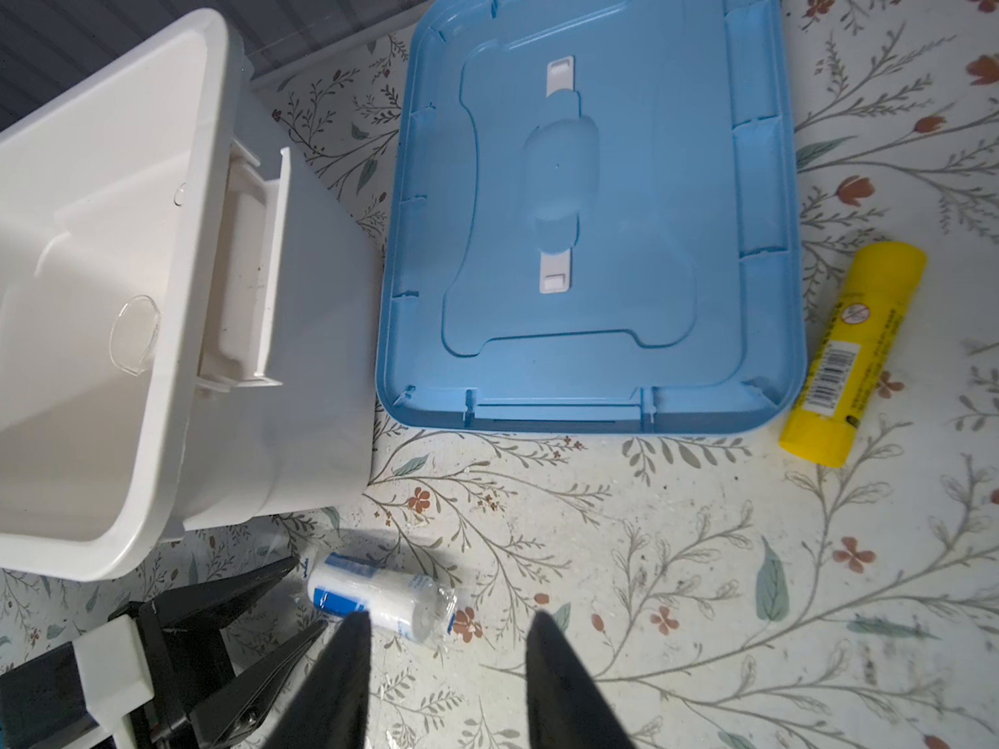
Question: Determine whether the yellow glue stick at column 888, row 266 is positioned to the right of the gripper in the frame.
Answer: yes

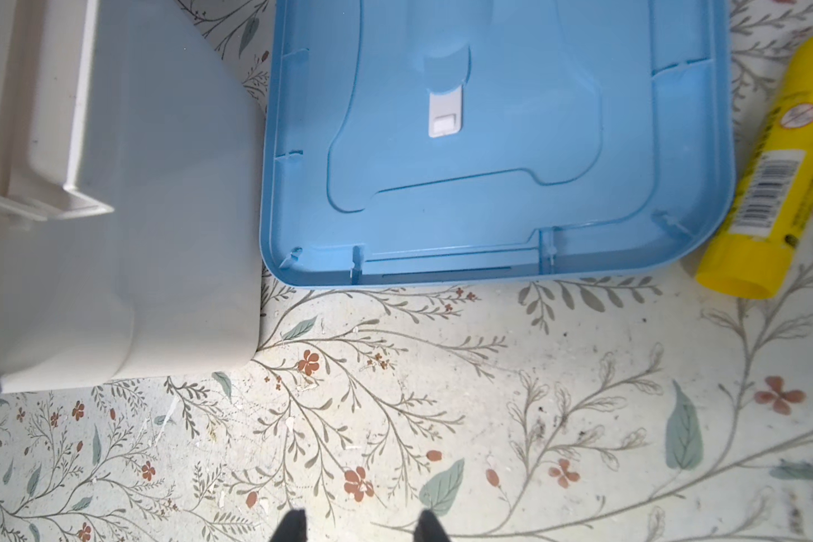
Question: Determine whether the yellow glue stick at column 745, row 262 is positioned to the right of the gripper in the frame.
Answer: yes

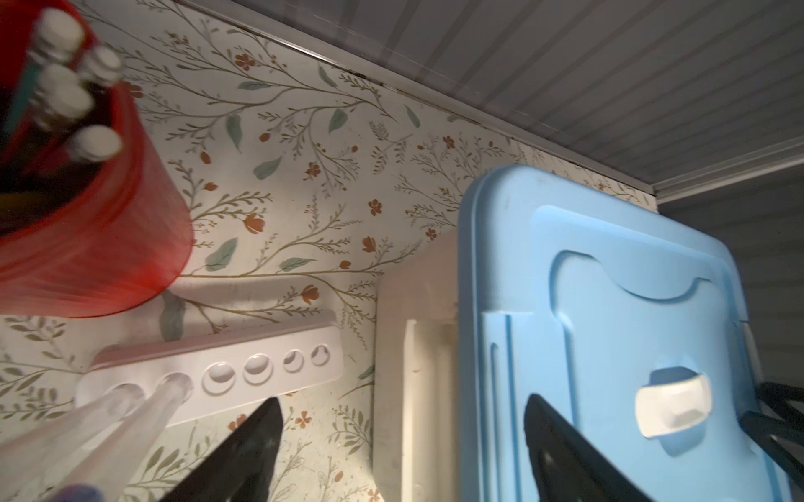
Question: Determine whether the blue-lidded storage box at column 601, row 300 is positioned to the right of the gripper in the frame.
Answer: yes

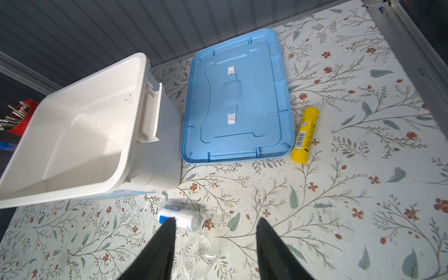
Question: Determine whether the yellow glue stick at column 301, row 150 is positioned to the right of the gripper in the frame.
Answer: yes

